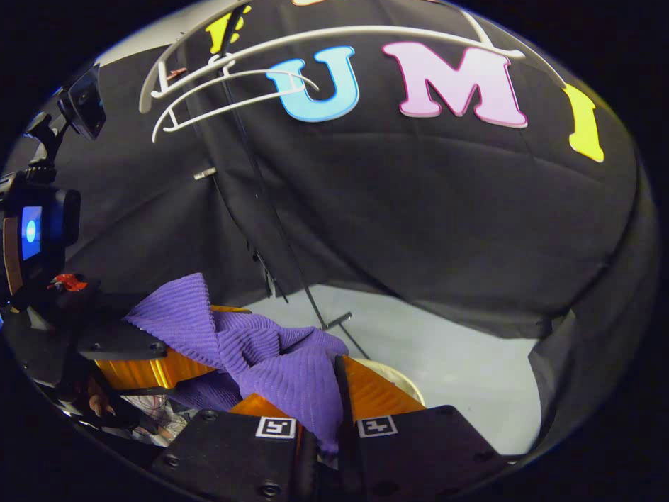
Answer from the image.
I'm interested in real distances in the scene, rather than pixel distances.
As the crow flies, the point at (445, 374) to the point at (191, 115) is 156.5 cm.
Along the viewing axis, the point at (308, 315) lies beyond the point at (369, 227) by 21.6 cm.
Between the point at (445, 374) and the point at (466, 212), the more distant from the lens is the point at (445, 374).
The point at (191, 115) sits 63.1 cm from the camera.
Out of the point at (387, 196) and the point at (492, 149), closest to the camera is the point at (492, 149).
